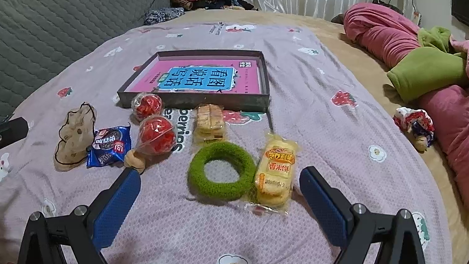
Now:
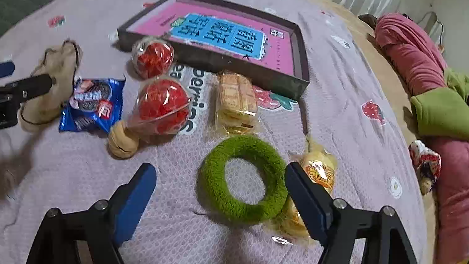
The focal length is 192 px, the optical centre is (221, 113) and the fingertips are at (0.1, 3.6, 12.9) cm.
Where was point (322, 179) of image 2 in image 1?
[280, 158]
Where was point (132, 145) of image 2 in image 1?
[140, 163]
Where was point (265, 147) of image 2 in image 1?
[231, 146]
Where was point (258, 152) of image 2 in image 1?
[226, 150]
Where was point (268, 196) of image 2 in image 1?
[239, 179]
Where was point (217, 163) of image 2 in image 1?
[197, 163]
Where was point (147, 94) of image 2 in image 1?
[144, 127]
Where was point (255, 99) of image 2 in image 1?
[223, 118]
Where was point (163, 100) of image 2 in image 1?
[154, 128]
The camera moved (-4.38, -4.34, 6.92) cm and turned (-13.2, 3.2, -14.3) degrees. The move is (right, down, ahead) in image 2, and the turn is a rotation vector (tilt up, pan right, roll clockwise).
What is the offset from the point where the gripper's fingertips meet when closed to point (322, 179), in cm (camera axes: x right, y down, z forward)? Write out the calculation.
Same point in image 1: (280, 158)
Lens distortion: too large to triangulate
Estimated depth ≈ 14.9 cm
Right of the camera ≈ 9.1 cm
Down from the camera ≈ 6.0 cm
Offset = (right, down, depth) - fingertips = (9.1, 6.0, 14.9) - (0.1, 3.6, 12.9) = (9.0, 2.4, 2.0) cm
Is that point where the fingertips would close? no
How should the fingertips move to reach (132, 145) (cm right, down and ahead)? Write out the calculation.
Same point in image 1: (140, 163)
Lens distortion: small
Without the rotation = (140, 163) rotated by (13.2, -3.2, 14.3) degrees = (124, 96)
Parallax in y = 96 - 145 = -49 px
Pixels from centre = 96 - 113 = -17 px
Depth = (focal length × move down - pixels from centre × move ahead) / parallax = (192 × (-4.34) - (-17) × 6.92) / (-49) = (-833.28 - (-117.64)) / (-49) = -715.64 / (-49) = 14.6 cm
Right of the camera ≈ -7.4 cm
Down from the camera ≈ 2.7 cm
Offset = (right, down, depth) - fingertips = (-7.4, 2.7, 14.6) - (0.1, 3.6, 12.9) = (-7.5, -0.9, 1.7) cm
Is that point where the fingertips would close? no
